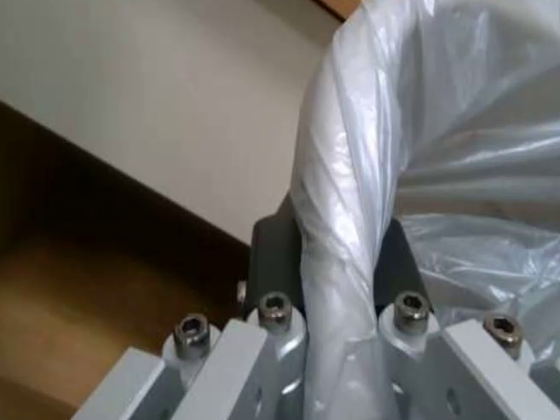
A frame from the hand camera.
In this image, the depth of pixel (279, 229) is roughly 12.9 cm.
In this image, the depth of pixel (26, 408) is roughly 40.7 cm.
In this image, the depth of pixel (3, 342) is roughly 41.3 cm.
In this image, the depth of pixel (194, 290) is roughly 59.4 cm.
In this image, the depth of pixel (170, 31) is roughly 26.1 cm.
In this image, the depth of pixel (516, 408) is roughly 6.8 cm.
